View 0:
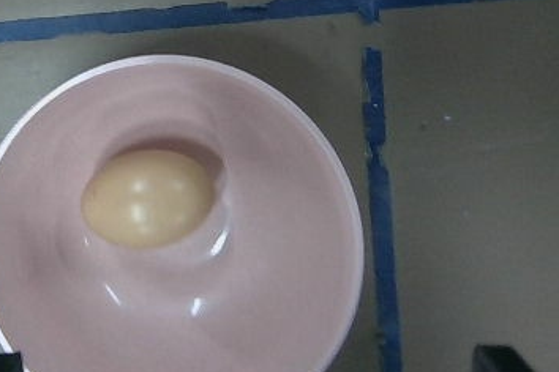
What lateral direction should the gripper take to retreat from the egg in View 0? right
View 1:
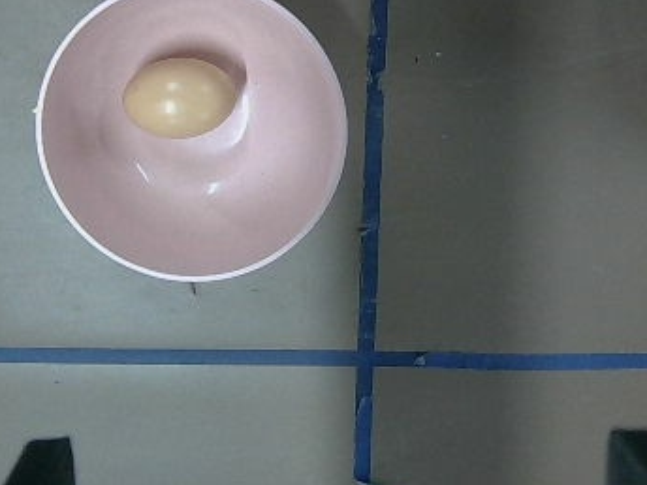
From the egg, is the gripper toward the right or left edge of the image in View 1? right
